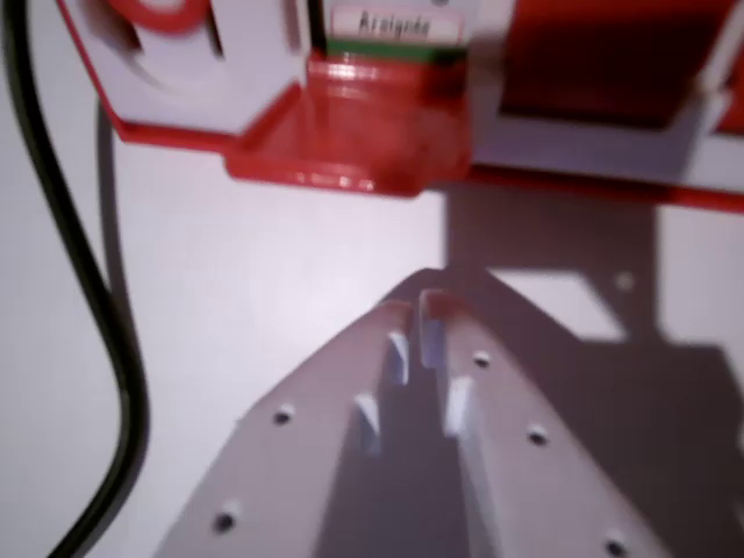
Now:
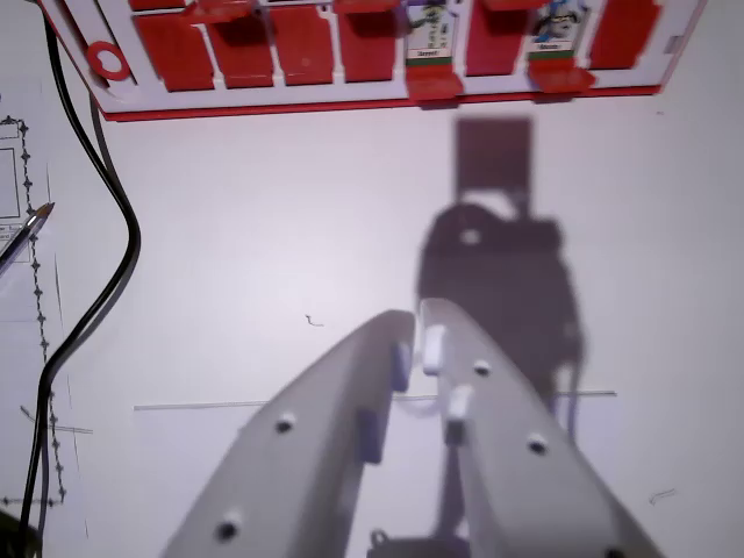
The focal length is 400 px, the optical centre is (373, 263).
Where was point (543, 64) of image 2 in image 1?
out of view
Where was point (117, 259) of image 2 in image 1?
[89, 481]
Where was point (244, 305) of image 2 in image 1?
out of view
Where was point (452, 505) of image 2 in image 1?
out of view
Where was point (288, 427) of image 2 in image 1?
on the gripper
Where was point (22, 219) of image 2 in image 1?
out of view
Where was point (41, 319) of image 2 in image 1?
out of view
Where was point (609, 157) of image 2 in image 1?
out of view
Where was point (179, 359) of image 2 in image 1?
out of view
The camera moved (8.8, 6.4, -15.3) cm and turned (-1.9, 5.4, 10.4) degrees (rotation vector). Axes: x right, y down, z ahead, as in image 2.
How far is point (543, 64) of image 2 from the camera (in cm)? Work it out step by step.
In image 1: out of view, so can't triangulate
Depth by eye ≈ 21.4 cm
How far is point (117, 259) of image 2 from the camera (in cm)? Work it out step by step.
In image 1: (89, 481)
Lens distortion: small
With the camera's turn undone = (89, 481) rotated by (1.9, -5.4, -10.4) degrees = (82, 532)
Parallax in y = 532 - 259 = 273 px
Pixels from centre = 532 - 263 = 269 px
Depth = (focal length × move down - pixels from centre × move ahead) / parallax = (400 × 6.4 - 269 × (-15.3)) / 273 = (2560 - (-4115.7)) / 273 = 6675.7 / 273 = 24.5 cm
